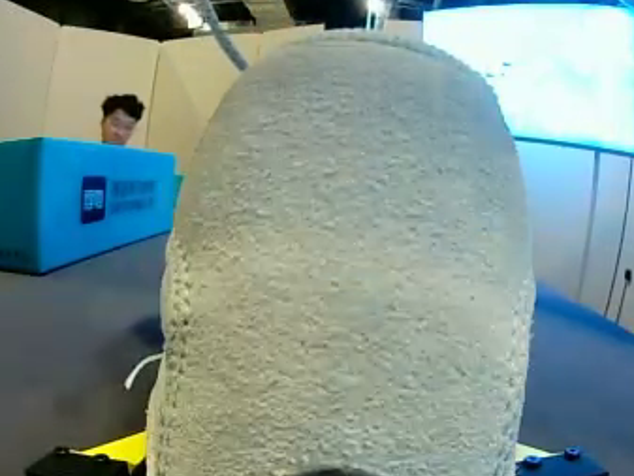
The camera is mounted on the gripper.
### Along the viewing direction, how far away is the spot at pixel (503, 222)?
0.061 m

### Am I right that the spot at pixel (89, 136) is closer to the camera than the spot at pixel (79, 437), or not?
No

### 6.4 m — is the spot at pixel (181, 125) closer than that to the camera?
Yes

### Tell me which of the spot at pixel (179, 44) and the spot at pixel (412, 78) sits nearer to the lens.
The spot at pixel (412, 78)

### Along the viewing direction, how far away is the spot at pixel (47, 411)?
0.138 m

